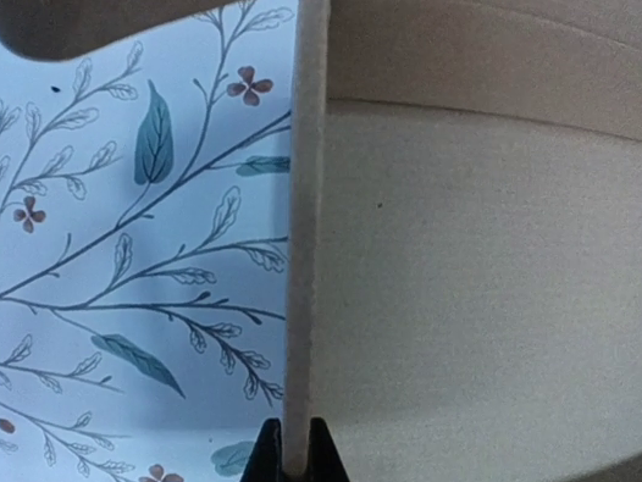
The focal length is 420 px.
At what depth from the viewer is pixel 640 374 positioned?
154 millimetres

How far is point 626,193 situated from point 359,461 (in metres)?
0.158

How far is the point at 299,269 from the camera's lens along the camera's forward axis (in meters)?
0.071

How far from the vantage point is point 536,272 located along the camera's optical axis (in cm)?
14.0

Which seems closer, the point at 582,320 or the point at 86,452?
the point at 86,452

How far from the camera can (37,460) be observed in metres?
0.114

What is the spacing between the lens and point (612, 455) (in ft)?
0.495

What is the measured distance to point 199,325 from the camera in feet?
0.415

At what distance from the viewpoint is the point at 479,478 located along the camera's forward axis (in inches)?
5.37

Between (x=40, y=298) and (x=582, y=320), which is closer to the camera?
(x=40, y=298)

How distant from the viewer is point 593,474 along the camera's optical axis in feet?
0.488

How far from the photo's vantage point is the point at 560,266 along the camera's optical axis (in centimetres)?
14.2

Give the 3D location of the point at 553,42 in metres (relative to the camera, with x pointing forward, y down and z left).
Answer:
(0.093, -0.053, -0.065)

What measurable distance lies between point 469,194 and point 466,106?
0.099ft

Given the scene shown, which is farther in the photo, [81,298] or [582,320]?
[582,320]

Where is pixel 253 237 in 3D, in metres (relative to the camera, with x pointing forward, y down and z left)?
(0.130, -0.001, 0.021)

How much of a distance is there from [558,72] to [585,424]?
0.470ft

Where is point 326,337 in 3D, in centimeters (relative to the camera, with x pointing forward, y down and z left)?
(12.8, 3.0, -0.2)

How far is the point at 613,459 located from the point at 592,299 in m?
0.089

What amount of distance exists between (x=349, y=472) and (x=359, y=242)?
3.13 inches

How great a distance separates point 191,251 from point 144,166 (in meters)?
0.032
